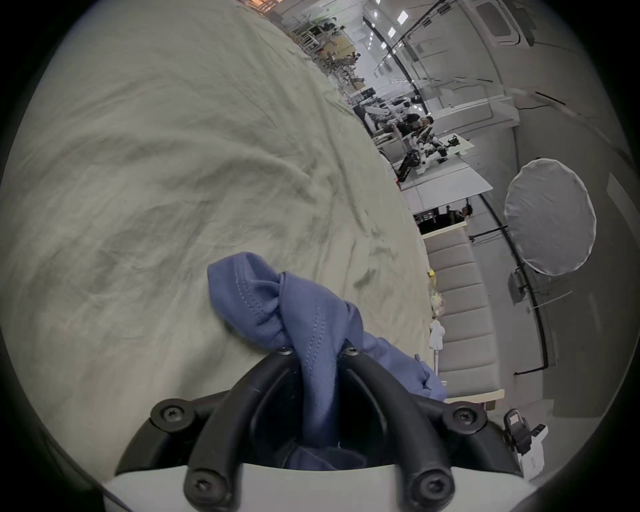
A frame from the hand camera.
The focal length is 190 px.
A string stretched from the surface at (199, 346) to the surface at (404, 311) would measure 16.1 in.
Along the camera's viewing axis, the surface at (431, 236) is 50.3 in out.
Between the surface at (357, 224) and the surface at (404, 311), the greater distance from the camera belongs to the surface at (404, 311).
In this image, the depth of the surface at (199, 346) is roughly 2.8 in.
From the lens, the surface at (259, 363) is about 2.9 in away.
